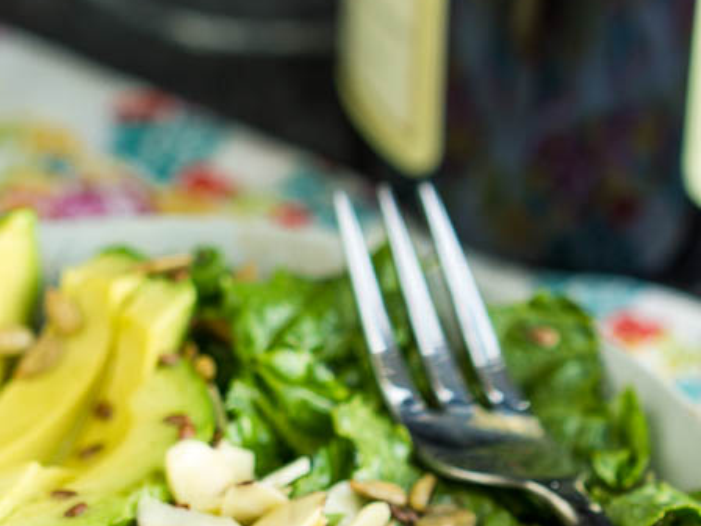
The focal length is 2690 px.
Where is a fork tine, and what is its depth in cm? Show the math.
Location: (470, 306)
Edge pixels: (423, 183), (509, 407)
Size in the image = sqrt((509 - 423)**2 + (407 - 183)**2) = 240 px
Physical size ~ 3.9 cm
Distance from the camera = focal length * physical size / size in the image = 2690 * 3.9 / 240 = 43.7 cm
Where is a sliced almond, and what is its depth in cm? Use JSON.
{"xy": [190, 522], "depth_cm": 39.0}
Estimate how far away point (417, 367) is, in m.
0.438
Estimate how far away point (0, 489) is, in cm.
39.6
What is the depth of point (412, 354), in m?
0.440
